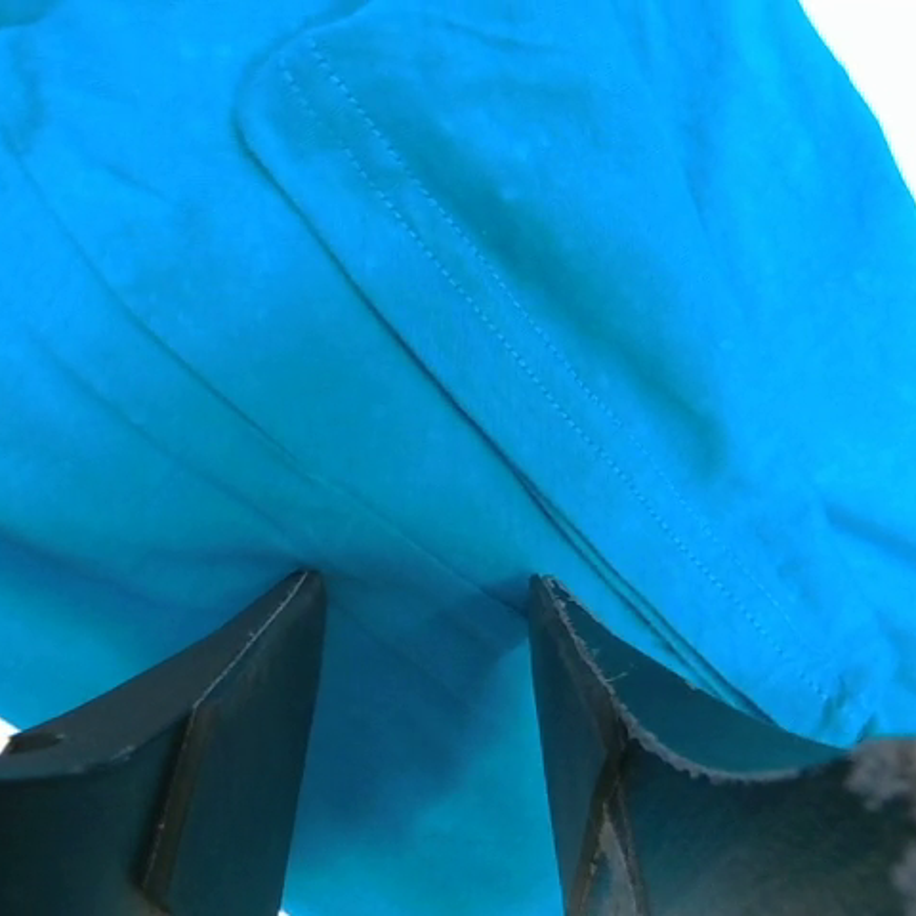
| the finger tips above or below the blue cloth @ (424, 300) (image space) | Below. |
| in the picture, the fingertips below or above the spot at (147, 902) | Above. |
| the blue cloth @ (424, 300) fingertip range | 2.2 inches. |
